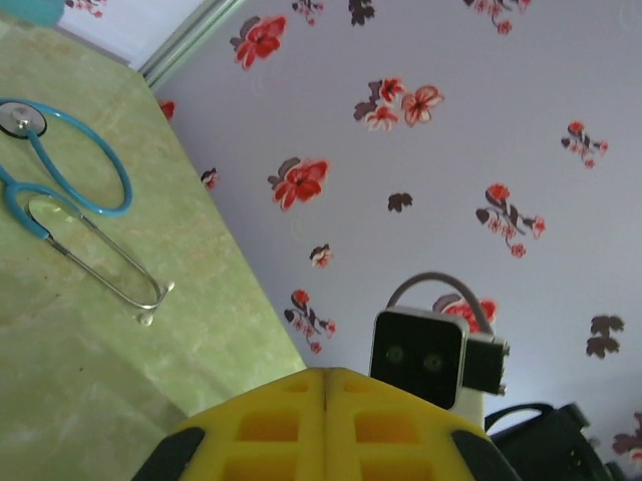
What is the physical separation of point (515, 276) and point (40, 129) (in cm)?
65.4

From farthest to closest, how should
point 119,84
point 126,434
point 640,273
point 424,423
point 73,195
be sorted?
point 119,84, point 640,273, point 73,195, point 126,434, point 424,423

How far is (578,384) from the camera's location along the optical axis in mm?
584

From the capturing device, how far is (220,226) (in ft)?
2.17

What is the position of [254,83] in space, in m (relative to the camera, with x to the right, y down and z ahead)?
(-0.124, -0.292, 0.732)

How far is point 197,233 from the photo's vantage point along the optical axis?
23.33 inches

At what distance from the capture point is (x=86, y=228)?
0.42 meters

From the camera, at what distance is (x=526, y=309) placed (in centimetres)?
60.0

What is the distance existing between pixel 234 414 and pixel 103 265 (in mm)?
405

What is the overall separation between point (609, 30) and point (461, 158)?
256mm

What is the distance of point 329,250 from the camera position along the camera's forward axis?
695 mm

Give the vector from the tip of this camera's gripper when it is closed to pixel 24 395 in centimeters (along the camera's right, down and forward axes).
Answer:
(-21.9, 8.4, 19.2)

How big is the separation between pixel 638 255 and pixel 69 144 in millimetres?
769

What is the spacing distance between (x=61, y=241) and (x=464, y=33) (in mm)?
622

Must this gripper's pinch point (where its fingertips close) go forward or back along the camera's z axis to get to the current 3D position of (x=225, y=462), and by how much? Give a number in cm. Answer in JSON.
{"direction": "back", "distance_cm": 3.8}

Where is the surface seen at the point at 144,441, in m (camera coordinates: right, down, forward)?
(-0.154, 0.176, 0.341)

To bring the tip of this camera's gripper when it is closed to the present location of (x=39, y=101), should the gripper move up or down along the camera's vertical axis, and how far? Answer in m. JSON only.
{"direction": "up", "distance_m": 0.199}

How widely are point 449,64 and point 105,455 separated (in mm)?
662

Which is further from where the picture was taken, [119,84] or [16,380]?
[119,84]

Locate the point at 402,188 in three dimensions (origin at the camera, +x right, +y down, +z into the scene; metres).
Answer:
(0.135, -0.085, 0.651)

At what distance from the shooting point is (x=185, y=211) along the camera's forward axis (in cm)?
60.1

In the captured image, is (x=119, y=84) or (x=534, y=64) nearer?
(x=534, y=64)

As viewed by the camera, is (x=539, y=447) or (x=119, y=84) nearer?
(x=539, y=447)

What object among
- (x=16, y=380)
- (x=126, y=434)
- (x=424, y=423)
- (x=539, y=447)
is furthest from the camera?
(x=126, y=434)

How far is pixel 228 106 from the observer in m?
0.75

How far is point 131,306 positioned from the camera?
41.4cm

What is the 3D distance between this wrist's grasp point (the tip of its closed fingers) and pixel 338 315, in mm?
608
